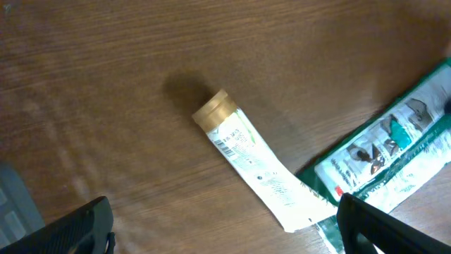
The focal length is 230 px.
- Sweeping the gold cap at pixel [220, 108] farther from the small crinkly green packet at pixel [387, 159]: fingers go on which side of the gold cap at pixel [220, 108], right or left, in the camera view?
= right
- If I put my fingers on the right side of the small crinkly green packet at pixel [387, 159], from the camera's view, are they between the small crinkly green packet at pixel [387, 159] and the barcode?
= no
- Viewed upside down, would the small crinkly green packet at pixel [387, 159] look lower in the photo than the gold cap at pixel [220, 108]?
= no
